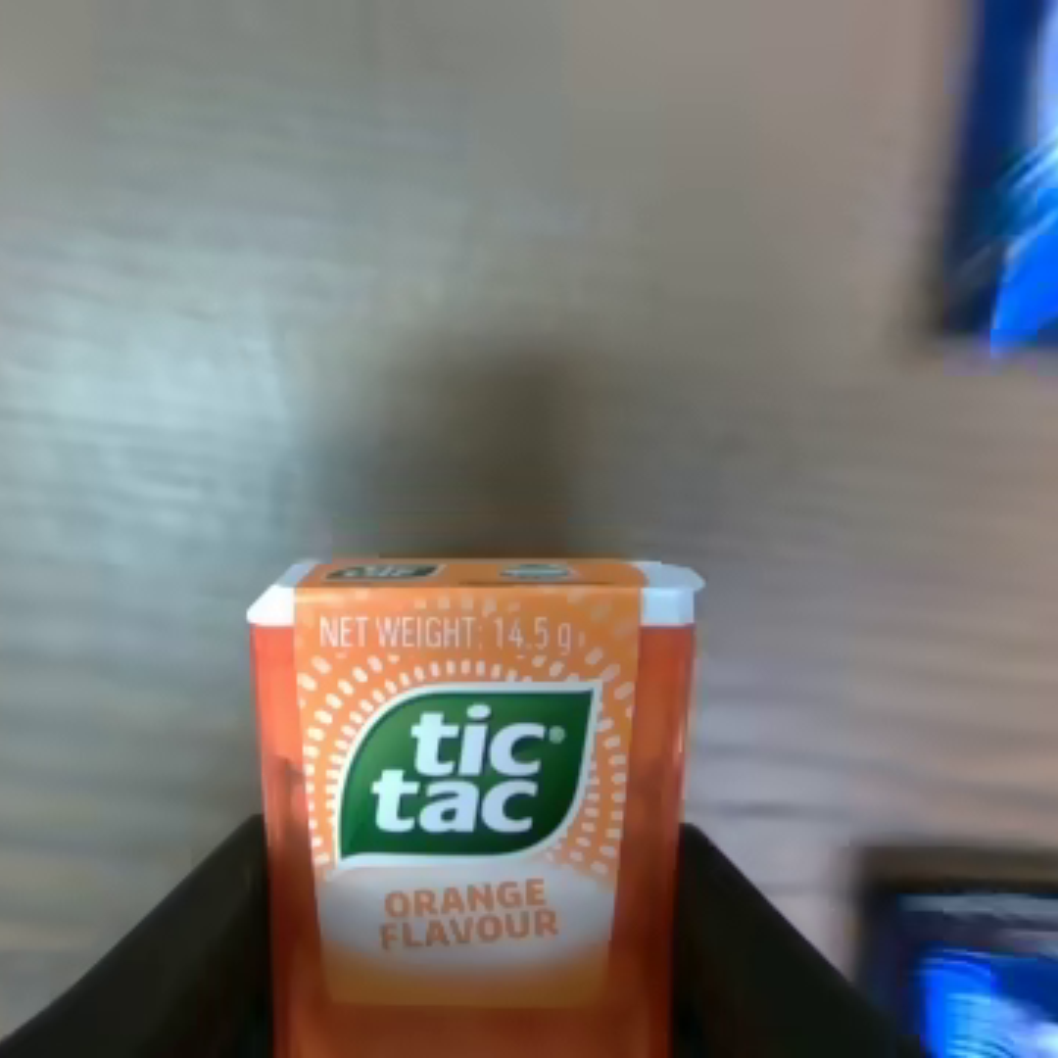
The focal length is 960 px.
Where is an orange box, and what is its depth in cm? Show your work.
Pixel: (468, 680)
Opposite edges: (265, 808), (680, 808)
Size in the image = 680 - 265 = 415 px
True size ≈ 3.4 cm
Distance from the camera = focal length · true size / size in the image = 960 · 3.4 / 415 = 7.9 cm
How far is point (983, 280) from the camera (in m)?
0.136
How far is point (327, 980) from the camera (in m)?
0.078
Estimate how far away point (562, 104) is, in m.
0.134
